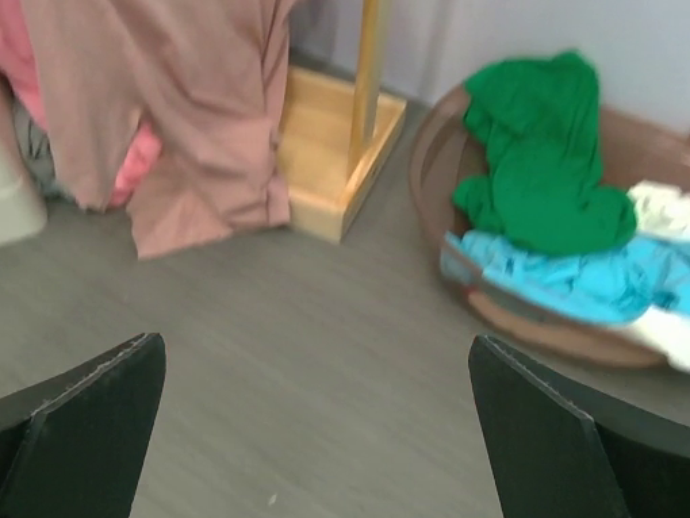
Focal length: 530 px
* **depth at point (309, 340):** 0.59 m.
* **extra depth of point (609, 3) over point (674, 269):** 0.09 m.
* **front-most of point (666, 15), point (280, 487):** Point (280, 487).
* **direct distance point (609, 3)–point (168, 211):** 0.58 m.
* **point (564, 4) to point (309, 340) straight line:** 0.50 m.
